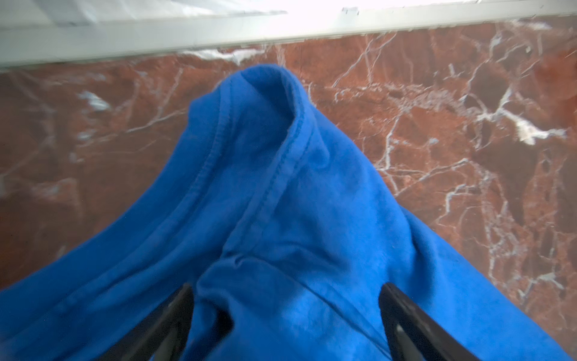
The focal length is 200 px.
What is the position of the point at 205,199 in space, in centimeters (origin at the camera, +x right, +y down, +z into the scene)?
(-4.5, 1.0, 11.1)

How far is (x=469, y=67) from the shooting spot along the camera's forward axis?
0.174 m

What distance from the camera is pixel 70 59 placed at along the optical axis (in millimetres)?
107

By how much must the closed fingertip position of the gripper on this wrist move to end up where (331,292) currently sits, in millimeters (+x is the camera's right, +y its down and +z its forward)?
(25, 7, 16)

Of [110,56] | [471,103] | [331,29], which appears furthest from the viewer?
[471,103]

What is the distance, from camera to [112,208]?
0.104 metres

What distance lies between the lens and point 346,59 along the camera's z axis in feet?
0.478

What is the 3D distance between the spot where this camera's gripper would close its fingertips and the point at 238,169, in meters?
0.066

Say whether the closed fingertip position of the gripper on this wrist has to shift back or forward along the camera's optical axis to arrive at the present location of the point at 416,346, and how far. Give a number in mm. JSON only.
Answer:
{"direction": "back", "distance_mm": 25}

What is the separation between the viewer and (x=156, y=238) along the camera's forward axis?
4.03 inches

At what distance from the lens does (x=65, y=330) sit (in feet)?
0.302

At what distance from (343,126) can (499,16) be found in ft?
0.665

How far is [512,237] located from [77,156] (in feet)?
0.990

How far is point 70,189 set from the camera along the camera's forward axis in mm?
100

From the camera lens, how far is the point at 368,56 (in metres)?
0.151

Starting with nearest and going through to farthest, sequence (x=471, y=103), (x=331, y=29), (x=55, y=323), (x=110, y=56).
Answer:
1. (x=55, y=323)
2. (x=110, y=56)
3. (x=331, y=29)
4. (x=471, y=103)

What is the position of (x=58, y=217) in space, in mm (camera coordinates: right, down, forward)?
(-111, 17, 98)

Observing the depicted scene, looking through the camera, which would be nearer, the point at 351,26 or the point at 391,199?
the point at 391,199

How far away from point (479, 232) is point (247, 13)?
234 millimetres

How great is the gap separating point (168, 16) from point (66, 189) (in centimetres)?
11.4

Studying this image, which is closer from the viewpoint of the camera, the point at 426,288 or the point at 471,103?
the point at 426,288

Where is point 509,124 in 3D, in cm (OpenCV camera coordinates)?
(19.6, -4.6, 17.8)

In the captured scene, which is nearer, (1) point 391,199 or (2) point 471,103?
(1) point 391,199

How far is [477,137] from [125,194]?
254 millimetres

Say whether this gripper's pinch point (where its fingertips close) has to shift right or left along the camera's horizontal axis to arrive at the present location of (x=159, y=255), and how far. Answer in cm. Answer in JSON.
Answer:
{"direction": "left", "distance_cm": 6.4}

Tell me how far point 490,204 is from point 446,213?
46 millimetres

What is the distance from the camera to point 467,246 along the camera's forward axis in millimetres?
153
